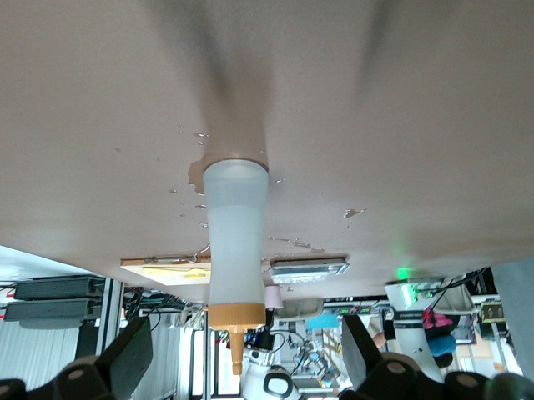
Distance between end-effector fingertips and the bottle seen at <236, 241>? Report lengths in millimeters.
Answer:
approx. 143 millimeters
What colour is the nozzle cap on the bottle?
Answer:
Orange-tan
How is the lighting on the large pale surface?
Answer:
Dim and soft, with faint shadows
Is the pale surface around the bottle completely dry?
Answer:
No, there are drops and small puddles of liquid on it.
